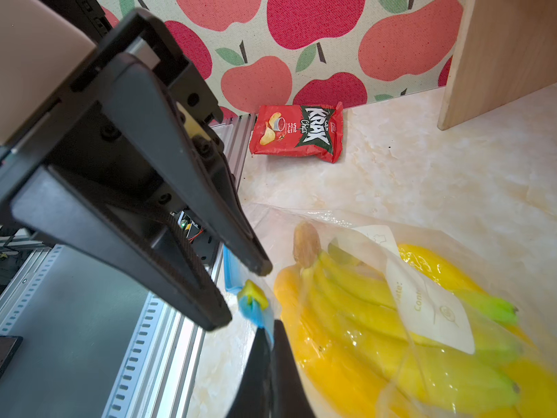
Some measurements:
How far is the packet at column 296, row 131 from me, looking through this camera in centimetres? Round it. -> 49 centimetres.
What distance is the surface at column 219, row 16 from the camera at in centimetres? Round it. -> 47 centimetres.
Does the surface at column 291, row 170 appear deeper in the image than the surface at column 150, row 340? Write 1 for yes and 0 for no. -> 1
